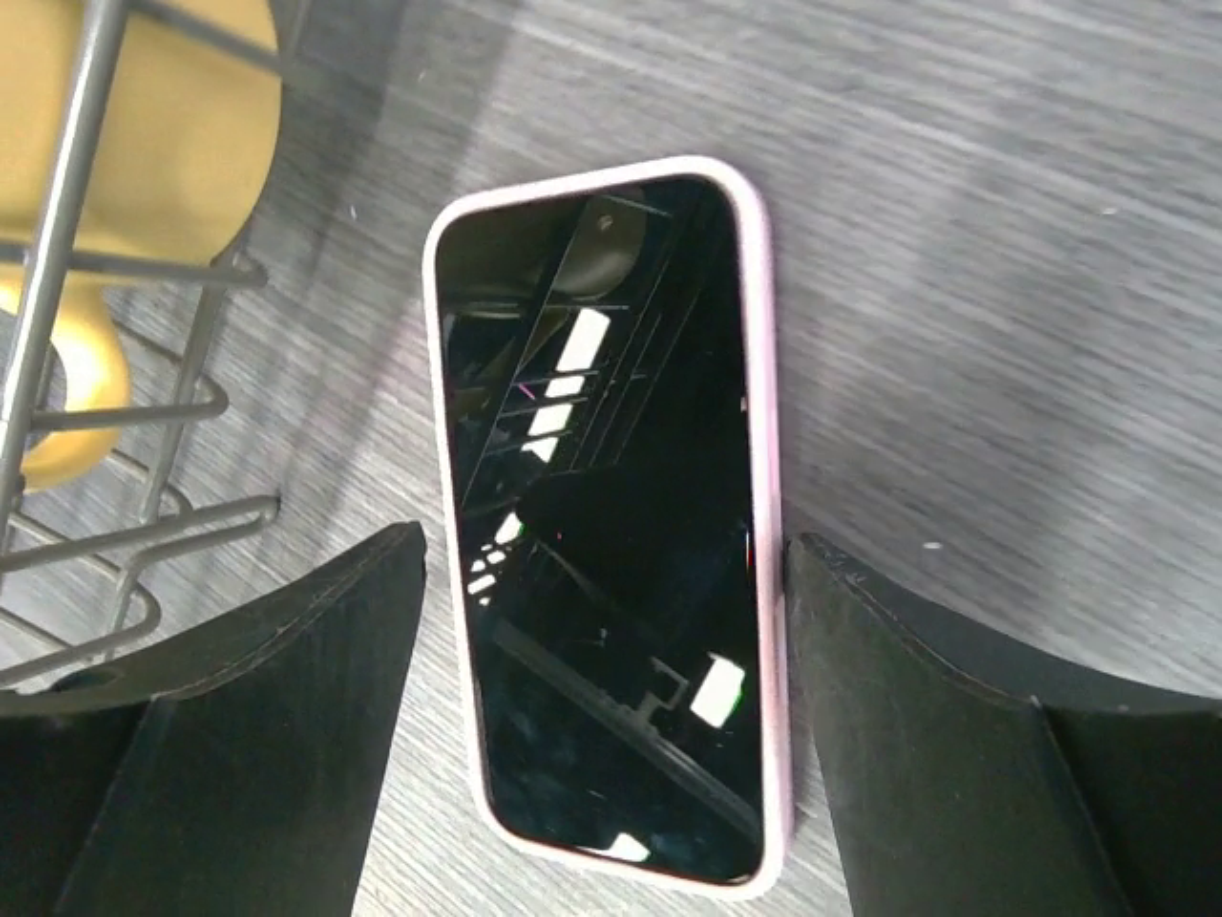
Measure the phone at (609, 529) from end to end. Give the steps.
Real size ≈ 15.4 cm
Endpoints: (592, 173), (626, 873)
Apparent size = sqrt((626 - 592)^2 + (873 - 173)^2) = 701 px
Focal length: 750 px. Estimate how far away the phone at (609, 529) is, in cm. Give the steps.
Distance from the camera = focal length * real size / apparent size = 750 * 15.4 / 701 = 16.5 cm
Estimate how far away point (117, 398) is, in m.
0.146
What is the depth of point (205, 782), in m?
0.071
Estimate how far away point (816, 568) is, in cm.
12.7
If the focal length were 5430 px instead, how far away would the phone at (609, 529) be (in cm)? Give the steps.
Distance from the camera = focal length * real size / apparent size = 5430 * 15.4 / 701 = 119.3 cm
